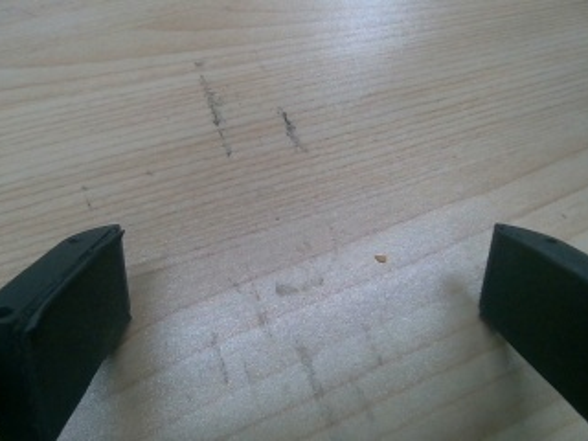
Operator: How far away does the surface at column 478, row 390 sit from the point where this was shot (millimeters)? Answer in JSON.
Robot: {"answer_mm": 94}
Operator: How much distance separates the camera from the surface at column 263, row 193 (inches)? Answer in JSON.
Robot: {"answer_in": 5}
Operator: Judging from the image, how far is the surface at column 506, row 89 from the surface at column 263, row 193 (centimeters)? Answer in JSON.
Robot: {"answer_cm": 9}
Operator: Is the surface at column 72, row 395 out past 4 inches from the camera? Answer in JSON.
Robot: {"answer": false}
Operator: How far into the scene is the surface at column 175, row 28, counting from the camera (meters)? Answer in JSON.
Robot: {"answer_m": 0.14}
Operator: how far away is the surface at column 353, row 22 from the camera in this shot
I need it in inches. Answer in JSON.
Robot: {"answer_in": 6}
